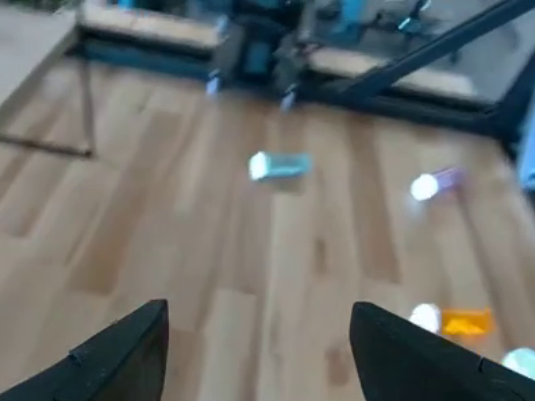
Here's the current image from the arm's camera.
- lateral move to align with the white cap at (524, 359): Right: 204 mm.
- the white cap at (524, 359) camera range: 314 mm.
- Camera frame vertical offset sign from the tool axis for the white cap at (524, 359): Down.
